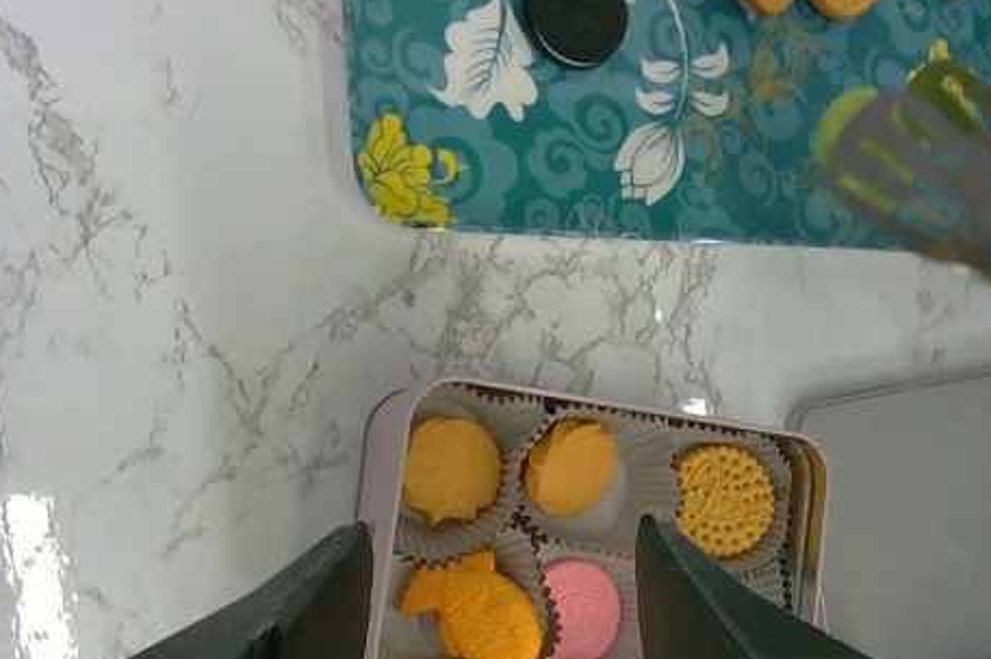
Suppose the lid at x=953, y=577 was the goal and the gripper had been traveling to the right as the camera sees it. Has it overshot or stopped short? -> stopped short
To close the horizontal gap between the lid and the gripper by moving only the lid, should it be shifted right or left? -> left
